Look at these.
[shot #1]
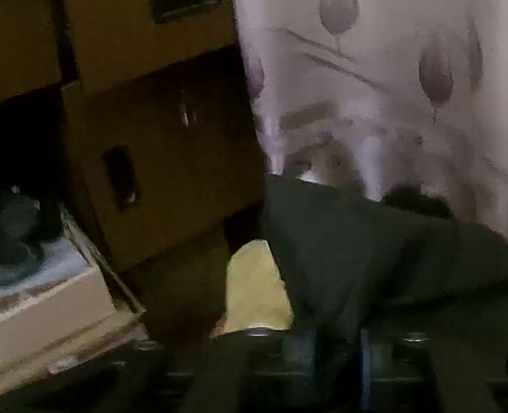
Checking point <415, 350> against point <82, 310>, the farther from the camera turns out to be point <82, 310>.
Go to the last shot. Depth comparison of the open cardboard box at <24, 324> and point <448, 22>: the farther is the open cardboard box at <24, 324>.
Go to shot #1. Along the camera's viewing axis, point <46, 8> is 21.2 inches out.
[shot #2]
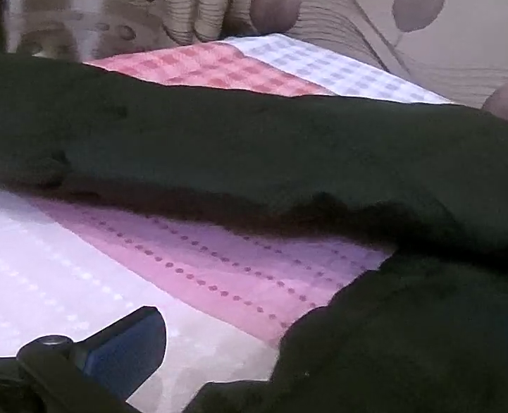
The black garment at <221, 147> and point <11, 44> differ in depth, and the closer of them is the black garment at <221, 147>.
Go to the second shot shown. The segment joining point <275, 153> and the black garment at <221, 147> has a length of 1.0 inches.
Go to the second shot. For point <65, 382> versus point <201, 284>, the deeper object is point <201, 284>.
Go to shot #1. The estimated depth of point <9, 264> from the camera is 28.3 inches.
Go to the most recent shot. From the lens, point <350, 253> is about 9.9 inches away.
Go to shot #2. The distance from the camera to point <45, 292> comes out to 7.4 inches.
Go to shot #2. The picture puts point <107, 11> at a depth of 29.7 inches.
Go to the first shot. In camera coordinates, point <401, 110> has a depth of 26.1 inches.
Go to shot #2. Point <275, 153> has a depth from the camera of 9.2 inches.
